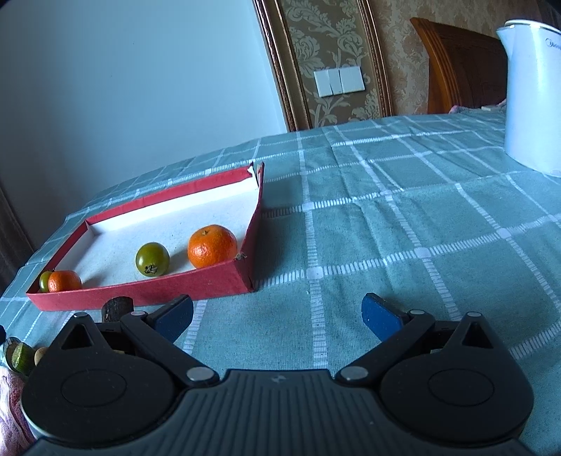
The green fruit @ (153, 260) — depth? In inches, please. Reply in plain English.
In this image, the depth of the green fruit @ (153, 260) is roughly 9.0 in.
The point at (296, 101) — depth? In inches, please. Reply in plain English.
In this image, the depth of the point at (296, 101) is roughly 30.0 in.
The point at (385, 171) — depth? In inches, please. Reply in plain English.
In this image, the depth of the point at (385, 171) is roughly 12.6 in.
The point at (117, 98) — depth? In inches, please. Reply in plain English.
In this image, the depth of the point at (117, 98) is roughly 26.9 in.
The point at (479, 251) — depth? In inches, please. Reply in plain English.
In this image, the depth of the point at (479, 251) is roughly 6.6 in.
The point at (245, 29) — depth? In inches, please. Reply in plain English.
In this image, the depth of the point at (245, 29) is roughly 26.4 in.
